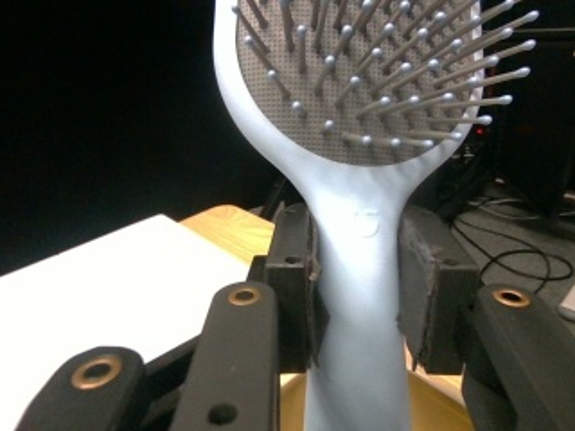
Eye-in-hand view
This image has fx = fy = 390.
distance from camera to the spot at (572, 291) (cm) = 116.5
closer one (the spot at (448, 413), the spot at (124, 126)) = spot at (448, 413)
the spot at (124, 126) ↔ the spot at (448, 413) distance (cm) = 88.5
estimated depth of the spot at (516, 126) (cm) = 161.3
true distance the spot at (516, 126) to the spot at (534, 202) (cm) = 33.7
the spot at (534, 202) range from camera (cm) = 161.4
distance camera to the spot at (381, 255) (cm) = 8.3
the spot at (24, 347) observed depth (cm) = 32.4
